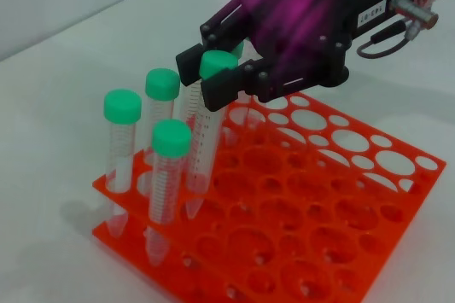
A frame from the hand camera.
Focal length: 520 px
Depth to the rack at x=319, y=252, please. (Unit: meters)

Approximately 0.329 m.

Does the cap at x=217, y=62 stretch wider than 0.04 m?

No.

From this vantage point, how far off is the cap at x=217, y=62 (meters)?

Approximately 0.276 m.

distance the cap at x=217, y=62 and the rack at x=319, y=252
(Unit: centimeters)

Approximately 13.9 cm.

